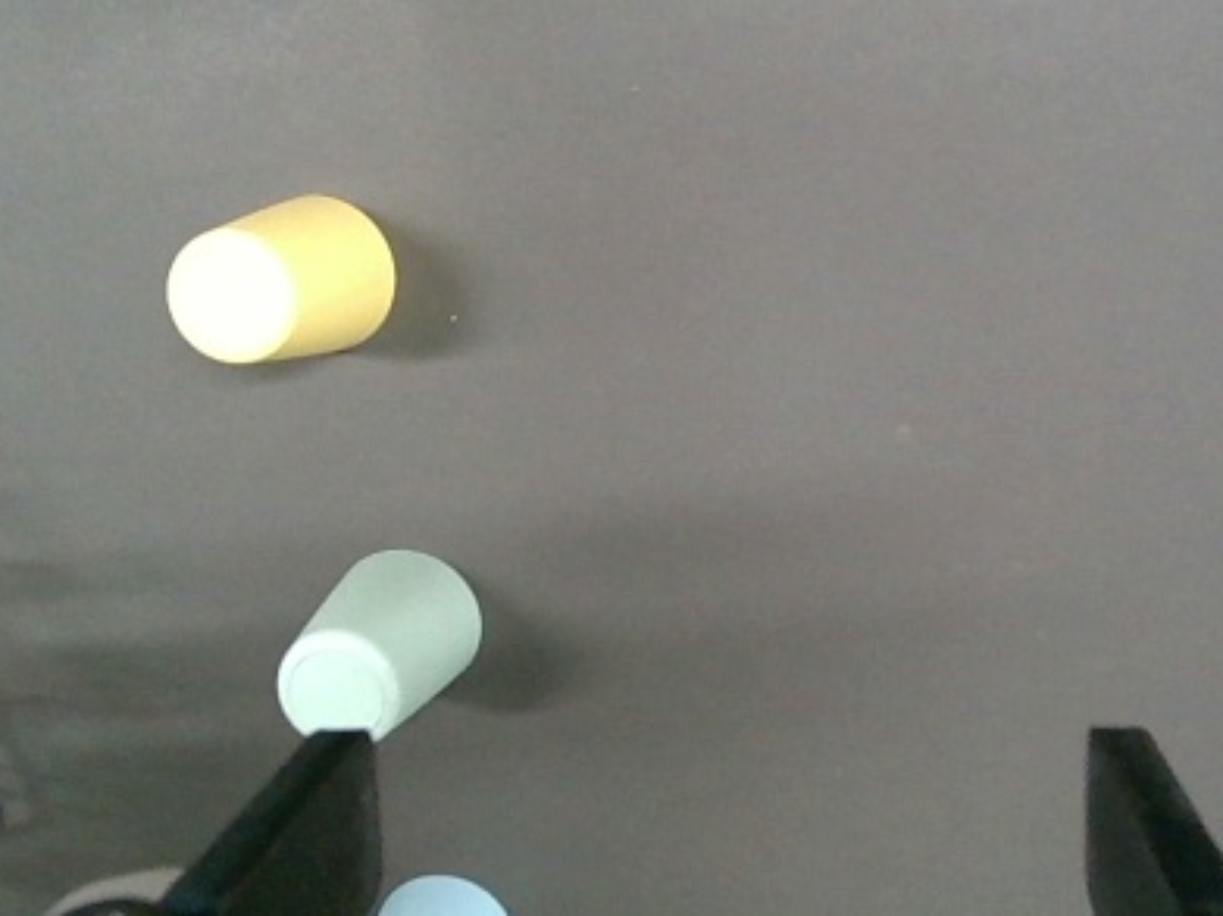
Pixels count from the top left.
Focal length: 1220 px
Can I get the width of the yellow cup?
66 mm

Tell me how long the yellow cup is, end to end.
102 mm

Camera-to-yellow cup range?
512 mm

